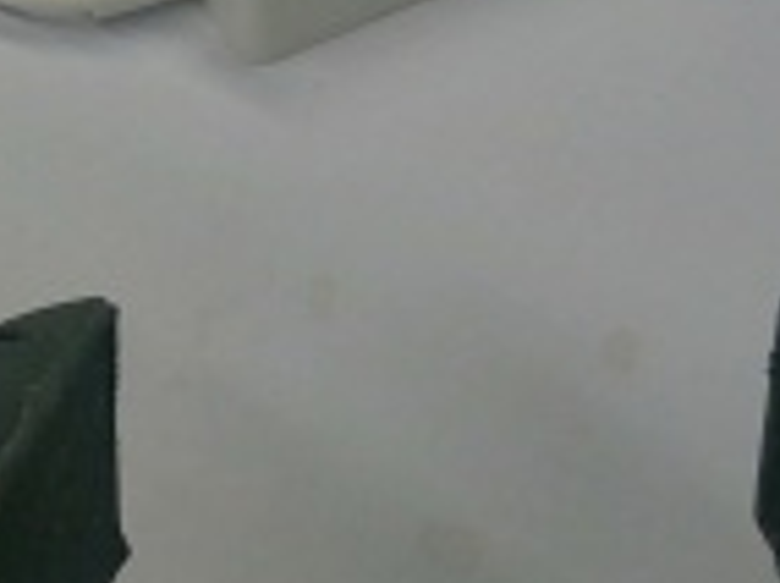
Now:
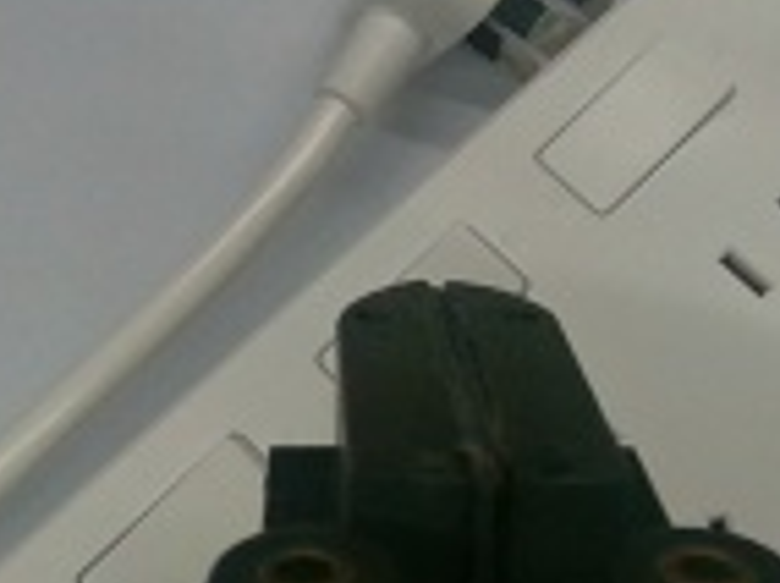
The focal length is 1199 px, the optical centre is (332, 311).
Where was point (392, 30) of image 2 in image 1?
out of view
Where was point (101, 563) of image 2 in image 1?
out of view
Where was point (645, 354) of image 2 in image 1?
out of view
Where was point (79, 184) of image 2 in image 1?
out of view
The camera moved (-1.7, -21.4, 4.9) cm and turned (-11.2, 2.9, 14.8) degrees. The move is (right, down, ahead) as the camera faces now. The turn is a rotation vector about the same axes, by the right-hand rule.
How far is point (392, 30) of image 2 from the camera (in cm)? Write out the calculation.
Same point in image 1: out of view, so can't triangulate
Estimated depth ≈ 18.3 cm
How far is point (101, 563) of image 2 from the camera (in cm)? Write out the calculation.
Same point in image 1: out of view, so can't triangulate
Estimated depth ≈ 15.9 cm
